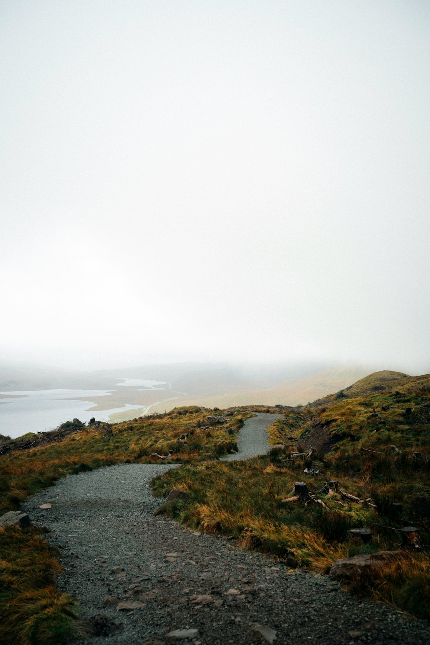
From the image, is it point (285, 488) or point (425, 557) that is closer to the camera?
point (425, 557)

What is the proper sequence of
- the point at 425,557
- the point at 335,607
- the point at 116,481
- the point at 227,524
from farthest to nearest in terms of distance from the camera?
the point at 116,481, the point at 227,524, the point at 425,557, the point at 335,607

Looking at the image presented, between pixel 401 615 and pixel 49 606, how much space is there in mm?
5455

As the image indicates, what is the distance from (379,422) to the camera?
1945cm

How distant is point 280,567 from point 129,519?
5787 mm

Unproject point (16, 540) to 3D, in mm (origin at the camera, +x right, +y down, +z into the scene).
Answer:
(-4856, 5317, 6984)

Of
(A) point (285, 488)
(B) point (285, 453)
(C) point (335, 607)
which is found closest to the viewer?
(C) point (335, 607)

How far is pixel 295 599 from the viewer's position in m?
5.04

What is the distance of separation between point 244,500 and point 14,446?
3976cm

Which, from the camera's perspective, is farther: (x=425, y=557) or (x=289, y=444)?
(x=289, y=444)

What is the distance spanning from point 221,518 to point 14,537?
5463 millimetres

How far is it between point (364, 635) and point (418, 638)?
26.9 inches

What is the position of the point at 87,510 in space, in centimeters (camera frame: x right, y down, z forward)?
(-480, 705, 1076)

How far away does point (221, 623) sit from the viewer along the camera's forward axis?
446 cm

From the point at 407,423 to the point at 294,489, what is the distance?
13065mm

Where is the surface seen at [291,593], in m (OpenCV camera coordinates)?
(1.41, 4.97, 5.26)

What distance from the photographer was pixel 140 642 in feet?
13.5

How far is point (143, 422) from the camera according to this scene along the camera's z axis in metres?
42.8

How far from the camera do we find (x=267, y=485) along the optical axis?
461 inches

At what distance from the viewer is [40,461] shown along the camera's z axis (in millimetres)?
22828

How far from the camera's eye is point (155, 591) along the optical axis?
542 centimetres

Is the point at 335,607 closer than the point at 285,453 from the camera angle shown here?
Yes

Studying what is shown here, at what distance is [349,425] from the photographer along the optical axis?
21328 millimetres
